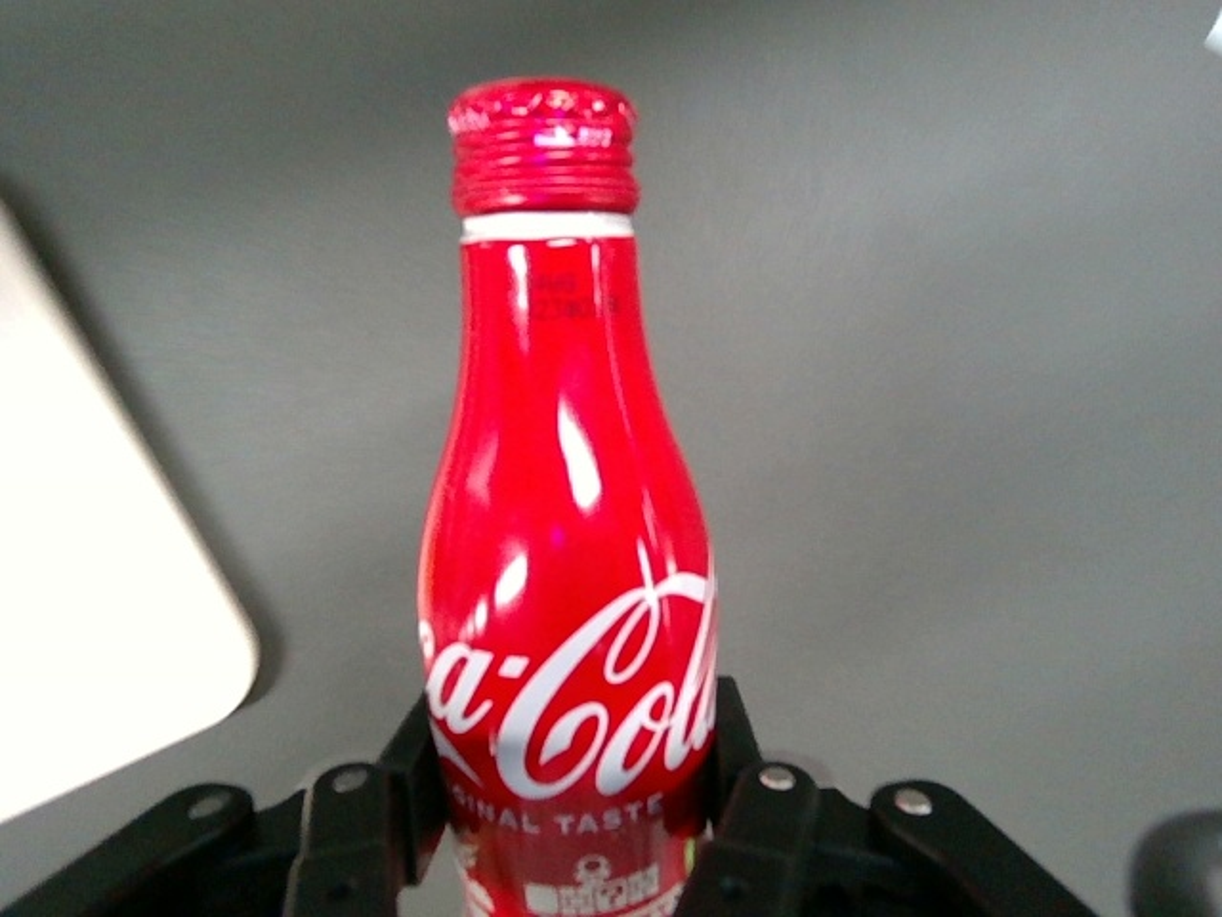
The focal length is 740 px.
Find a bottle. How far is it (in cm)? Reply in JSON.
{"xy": [569, 587], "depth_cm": 11.0}
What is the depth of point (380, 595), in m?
0.341
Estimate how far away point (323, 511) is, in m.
0.334
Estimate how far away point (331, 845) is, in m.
0.088
